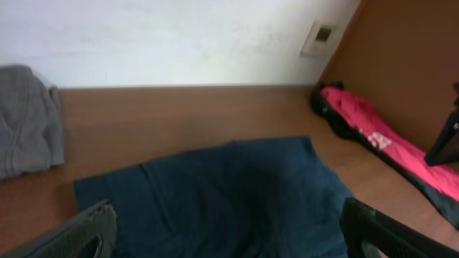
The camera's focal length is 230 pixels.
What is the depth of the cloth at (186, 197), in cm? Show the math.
True span ≈ 48.7 cm
Opposite edges: (76, 197), (346, 197)
Apparent span = 346 − 76 = 270 px
Depth = focal length × true span / apparent span = 230 × 48.7 / 270 = 41.5 cm
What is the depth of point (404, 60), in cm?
78.1
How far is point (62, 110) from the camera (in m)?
0.471
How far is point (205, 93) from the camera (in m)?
0.701
